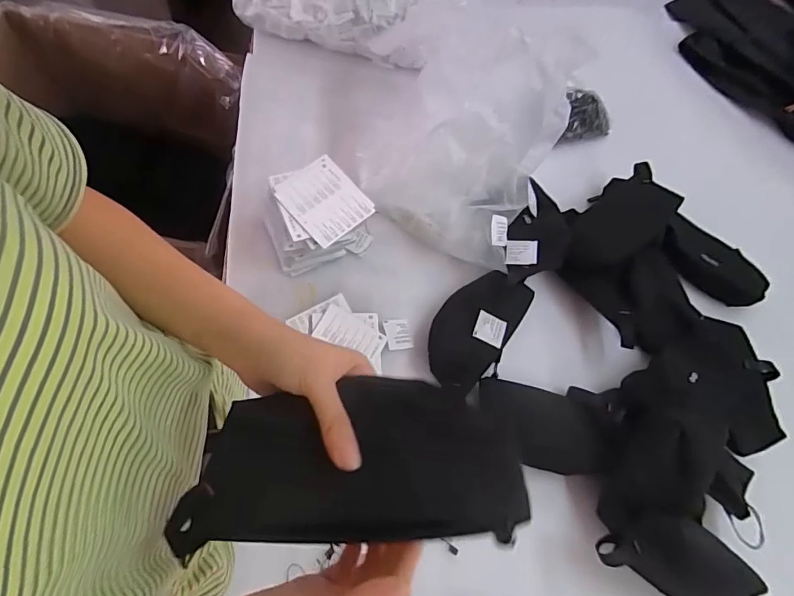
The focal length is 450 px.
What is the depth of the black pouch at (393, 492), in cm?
27.7
